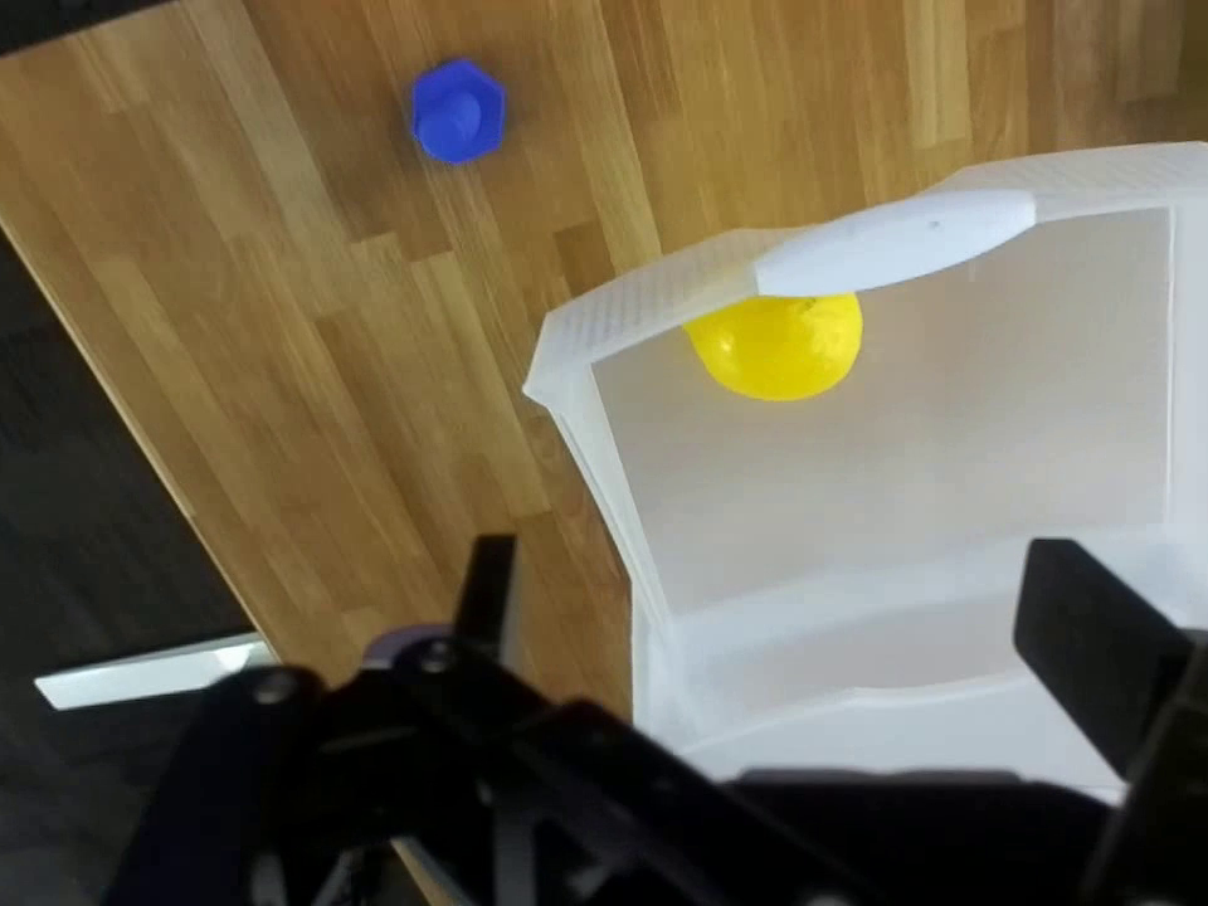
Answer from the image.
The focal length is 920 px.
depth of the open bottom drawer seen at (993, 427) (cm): 39.7
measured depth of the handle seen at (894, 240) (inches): 11.2
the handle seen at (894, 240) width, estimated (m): 0.024
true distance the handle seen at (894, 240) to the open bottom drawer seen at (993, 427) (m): 0.146
